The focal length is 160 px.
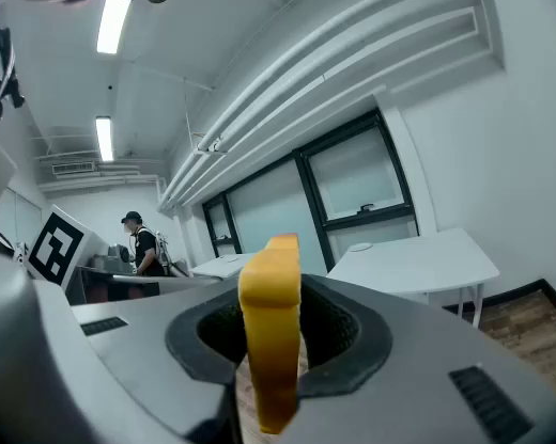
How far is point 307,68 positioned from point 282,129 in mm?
647

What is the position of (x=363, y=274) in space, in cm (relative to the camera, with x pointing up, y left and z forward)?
(-28.0, -43.1, 76.6)

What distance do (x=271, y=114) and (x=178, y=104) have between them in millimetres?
1861

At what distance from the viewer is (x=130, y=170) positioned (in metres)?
2.81

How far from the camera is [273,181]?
201.4cm

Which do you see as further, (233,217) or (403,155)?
(233,217)

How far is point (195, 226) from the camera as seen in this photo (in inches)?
127.24

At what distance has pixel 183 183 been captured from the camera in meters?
2.30

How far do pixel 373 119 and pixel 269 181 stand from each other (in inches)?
54.54

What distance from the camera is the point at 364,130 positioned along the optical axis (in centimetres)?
115.9

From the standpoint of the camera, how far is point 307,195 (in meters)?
1.64

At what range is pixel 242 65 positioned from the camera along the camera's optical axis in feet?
4.32

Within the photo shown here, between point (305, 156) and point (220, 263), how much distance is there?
157.4cm

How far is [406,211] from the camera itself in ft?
3.62

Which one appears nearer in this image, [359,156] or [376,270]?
[376,270]

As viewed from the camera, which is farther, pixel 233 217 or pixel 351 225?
pixel 233 217

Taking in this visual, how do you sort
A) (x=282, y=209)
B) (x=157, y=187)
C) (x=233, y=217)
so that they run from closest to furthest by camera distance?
(x=282, y=209)
(x=233, y=217)
(x=157, y=187)

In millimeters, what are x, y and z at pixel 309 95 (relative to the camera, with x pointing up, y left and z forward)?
(991, -250, 1029)

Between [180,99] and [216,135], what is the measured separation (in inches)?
60.68

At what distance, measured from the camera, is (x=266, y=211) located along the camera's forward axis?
7.256 ft

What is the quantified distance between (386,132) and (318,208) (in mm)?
939

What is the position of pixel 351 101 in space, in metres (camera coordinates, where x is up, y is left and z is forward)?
(0.853, -0.532, 0.909)

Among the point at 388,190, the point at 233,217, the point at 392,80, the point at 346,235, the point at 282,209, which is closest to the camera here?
the point at 392,80
